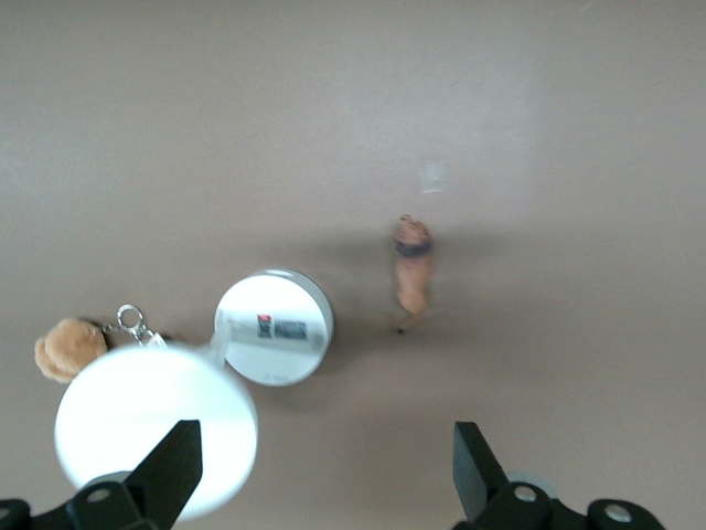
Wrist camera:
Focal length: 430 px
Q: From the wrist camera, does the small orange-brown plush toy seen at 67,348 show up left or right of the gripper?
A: Left
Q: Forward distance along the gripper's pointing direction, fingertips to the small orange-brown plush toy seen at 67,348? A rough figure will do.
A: 29 centimeters
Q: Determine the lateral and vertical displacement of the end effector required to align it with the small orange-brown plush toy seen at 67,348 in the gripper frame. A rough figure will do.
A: Left: 30 centimeters; down: 5 centimeters
